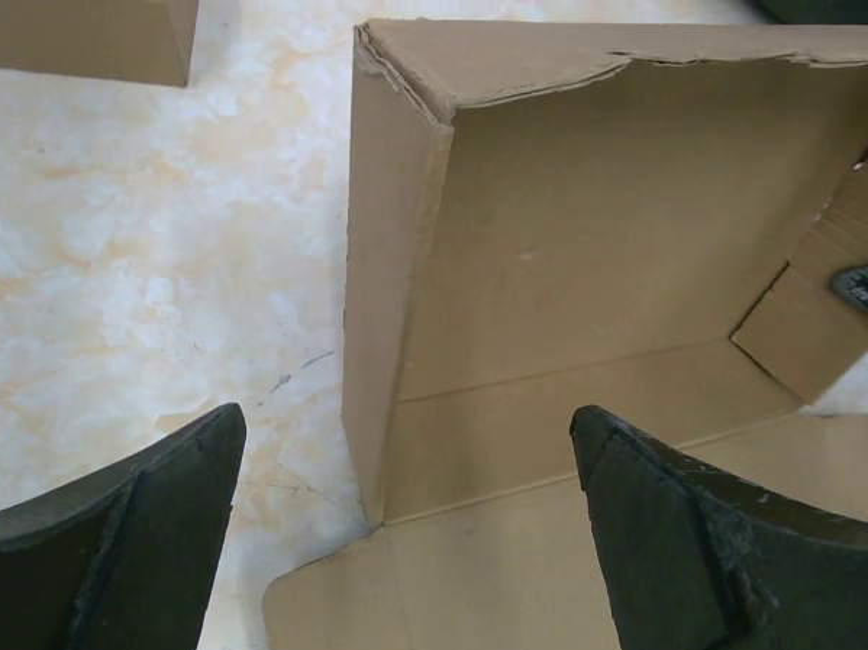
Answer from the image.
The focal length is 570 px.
Does the TCP fall short of the cardboard located at (116, 39) after 5.1 inches along its heading? Format: JSON -> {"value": true}
how far do the fingers have to go forward to get to the box located at (586, 203)
(Unit: inches) Format: JSON -> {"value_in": 4.5}
